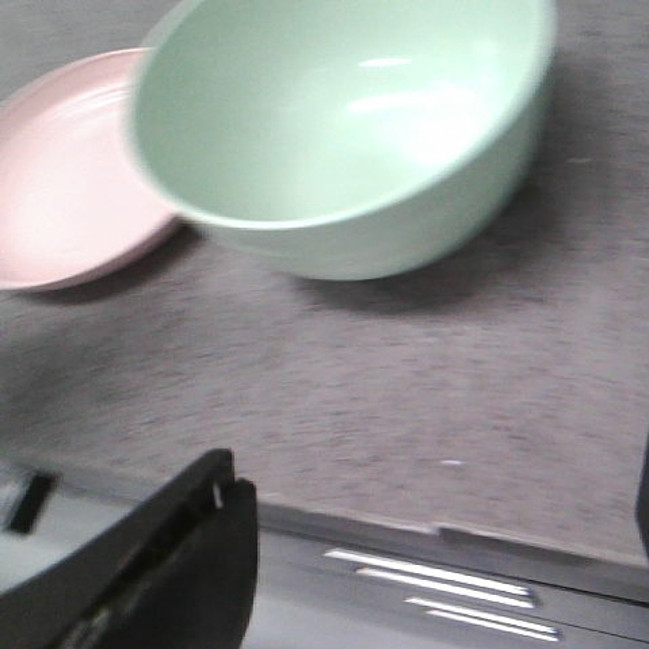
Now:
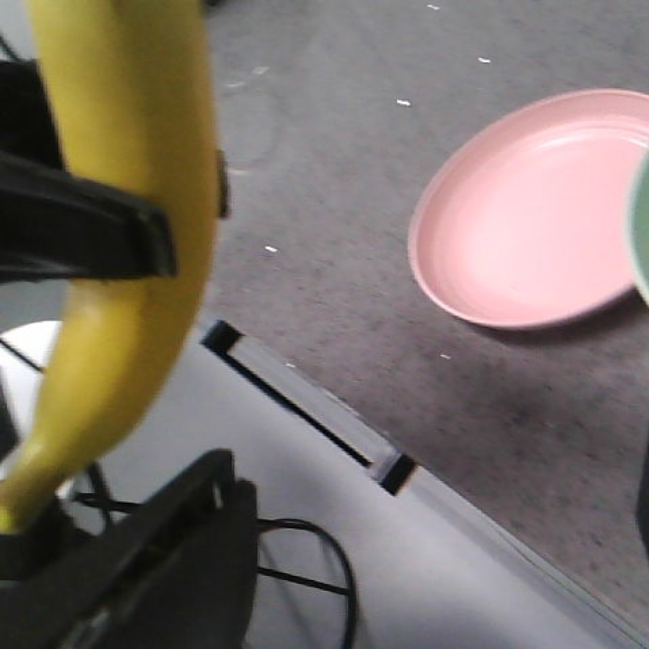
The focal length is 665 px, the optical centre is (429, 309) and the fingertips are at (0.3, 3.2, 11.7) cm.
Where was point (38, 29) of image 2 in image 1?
out of view
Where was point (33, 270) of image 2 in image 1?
out of view
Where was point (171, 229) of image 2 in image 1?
out of view
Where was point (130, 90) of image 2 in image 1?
out of view
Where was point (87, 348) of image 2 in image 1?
out of view
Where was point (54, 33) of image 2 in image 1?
out of view
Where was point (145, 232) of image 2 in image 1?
out of view
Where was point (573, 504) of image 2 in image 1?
[167, 421]
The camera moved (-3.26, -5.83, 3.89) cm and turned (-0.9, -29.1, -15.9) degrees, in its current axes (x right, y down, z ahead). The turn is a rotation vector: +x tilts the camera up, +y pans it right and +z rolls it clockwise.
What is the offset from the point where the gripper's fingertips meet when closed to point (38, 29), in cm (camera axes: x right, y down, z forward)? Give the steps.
In image 1: out of view, so can't triangulate
Depth by eye ≈ 16.0 cm
Right of the camera = (x − centre x) × depth / focal length = (38 − 429) × 16.0 / 665 = -9.4 cm
Down from the camera = (y − centre y) × depth / focal length = (29 − 309) × 16.0 / 665 = -6.7 cm
Offset = (right, down, depth) − fingertips = (-9.4, -6.7, 16.0) − (0.3, 3.2, 11.7) = (-9.7, -9.9, 4.3) cm
Would closing now pinch that exact spot? no
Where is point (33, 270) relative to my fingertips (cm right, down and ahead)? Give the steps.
In image 1: out of view, so can't triangulate
Depth by eye ≈ 18.7 cm
Right of the camera = (x − centre x) × depth / focal length = (33 − 429) × 18.7 / 665 = -11.1 cm
Down from the camera = (y − centre y) × depth / focal length = (270 − 309) × 18.7 / 665 = -1.1 cm
Offset = (right, down, depth) − fingertips = (-11.1, -1.1, 18.7) − (0.3, 3.2, 11.7) = (-11.4, -4.3, 7.0) cm
Would closing now pinch that exact spot? no
